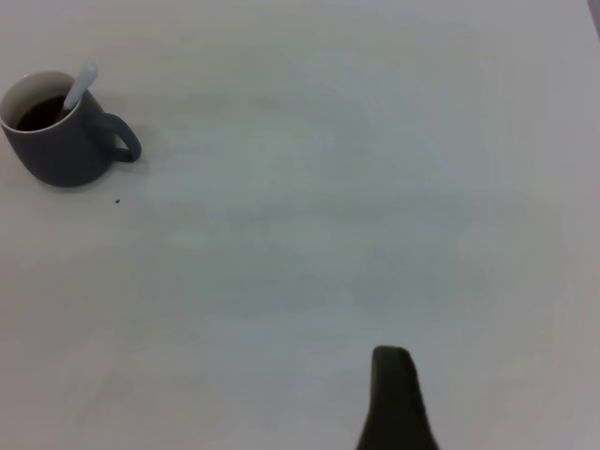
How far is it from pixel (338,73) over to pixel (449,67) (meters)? roughly 0.126 meters
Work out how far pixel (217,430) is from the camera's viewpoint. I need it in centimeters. roughly 46.6 centimeters
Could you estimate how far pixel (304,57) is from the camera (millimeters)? roughly 672 millimeters
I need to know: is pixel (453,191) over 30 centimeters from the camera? yes
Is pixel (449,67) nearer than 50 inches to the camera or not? yes
